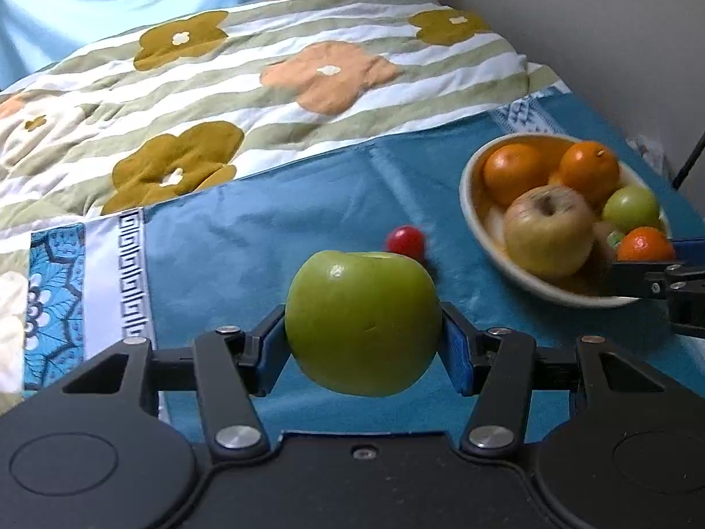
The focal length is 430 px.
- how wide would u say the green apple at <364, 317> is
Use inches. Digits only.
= 1.8
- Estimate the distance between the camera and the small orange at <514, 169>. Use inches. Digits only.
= 13.8
